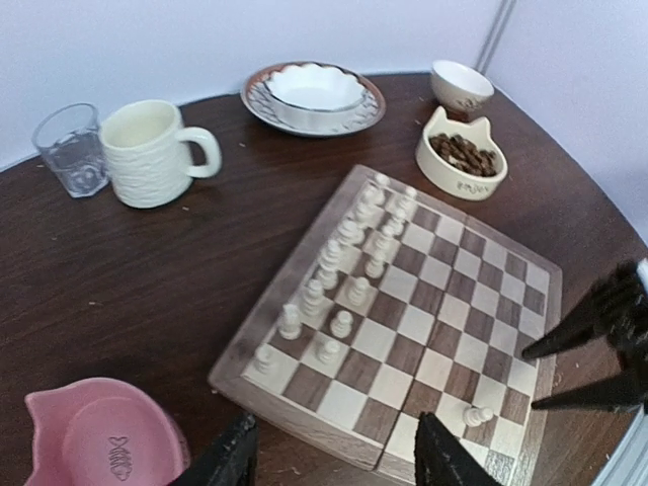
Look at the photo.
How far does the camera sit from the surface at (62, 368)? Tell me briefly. From where the picture was taken, the surface at (62, 368) is about 9.2 inches away.
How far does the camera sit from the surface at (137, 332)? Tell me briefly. From where the picture was taken, the surface at (137, 332) is about 10.6 inches away.
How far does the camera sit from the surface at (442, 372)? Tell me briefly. From where the picture was taken, the surface at (442, 372) is about 10.5 inches away.
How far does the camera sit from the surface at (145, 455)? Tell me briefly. From where the picture was taken, the surface at (145, 455) is about 8.1 inches away.
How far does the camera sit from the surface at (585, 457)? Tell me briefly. From where the picture was taken, the surface at (585, 457) is about 9.9 inches away.
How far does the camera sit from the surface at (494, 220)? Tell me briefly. From where the picture was taken, the surface at (494, 220) is about 16.3 inches away.
